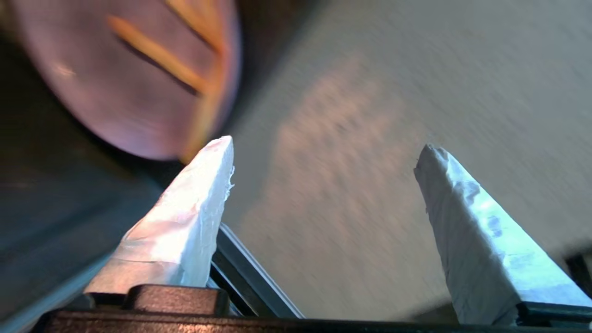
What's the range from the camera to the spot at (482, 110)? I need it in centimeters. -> The depth is 19.7 centimeters.
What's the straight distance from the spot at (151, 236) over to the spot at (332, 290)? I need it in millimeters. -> About 287 millimeters apart.
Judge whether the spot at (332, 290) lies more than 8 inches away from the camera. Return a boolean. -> true
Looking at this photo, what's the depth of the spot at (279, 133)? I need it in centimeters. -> About 29.3 centimeters from the camera.
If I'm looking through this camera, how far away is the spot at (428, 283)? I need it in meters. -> It's roughly 0.274 meters from the lens.
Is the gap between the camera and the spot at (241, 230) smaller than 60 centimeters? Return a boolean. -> true
